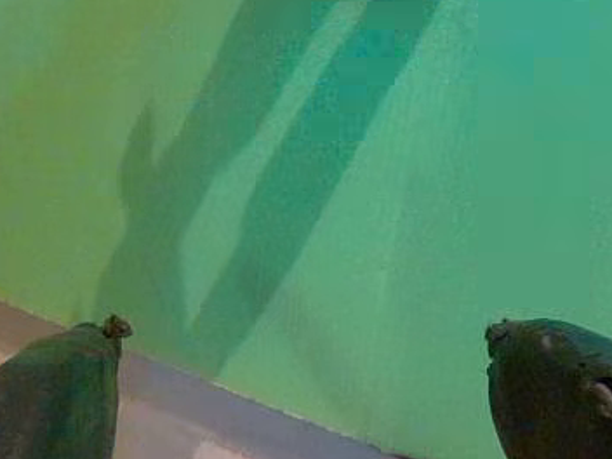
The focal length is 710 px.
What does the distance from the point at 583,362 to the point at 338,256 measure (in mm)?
196

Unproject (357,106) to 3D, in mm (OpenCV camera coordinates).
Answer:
(18, -43, 254)

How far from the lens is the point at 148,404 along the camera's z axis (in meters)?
0.384

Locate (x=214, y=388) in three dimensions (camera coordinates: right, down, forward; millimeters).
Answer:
(-47, 82, 356)

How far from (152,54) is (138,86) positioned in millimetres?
16

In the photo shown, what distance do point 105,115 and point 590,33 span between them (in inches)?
7.75

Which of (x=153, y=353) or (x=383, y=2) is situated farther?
(x=153, y=353)

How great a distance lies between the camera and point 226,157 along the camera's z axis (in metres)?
0.285

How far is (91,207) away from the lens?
332 mm

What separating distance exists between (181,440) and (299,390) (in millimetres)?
113

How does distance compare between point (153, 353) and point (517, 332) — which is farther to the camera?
point (153, 353)

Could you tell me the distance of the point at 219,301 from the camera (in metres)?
0.310

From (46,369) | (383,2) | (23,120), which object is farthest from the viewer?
(23,120)

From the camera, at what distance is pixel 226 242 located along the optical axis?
0.978 ft

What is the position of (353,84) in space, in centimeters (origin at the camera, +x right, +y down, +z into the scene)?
(1.6, -5.0, 25.1)

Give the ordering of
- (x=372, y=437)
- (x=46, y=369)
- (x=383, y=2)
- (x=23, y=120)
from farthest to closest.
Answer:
(x=23, y=120) > (x=372, y=437) > (x=383, y=2) > (x=46, y=369)

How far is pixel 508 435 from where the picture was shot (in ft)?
0.318

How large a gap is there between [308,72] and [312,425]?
0.549 feet

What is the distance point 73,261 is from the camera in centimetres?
34.9

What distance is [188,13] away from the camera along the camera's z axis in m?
0.274

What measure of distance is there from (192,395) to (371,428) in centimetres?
11.4

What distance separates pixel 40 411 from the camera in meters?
0.070

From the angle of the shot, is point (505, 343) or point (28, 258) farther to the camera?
point (28, 258)
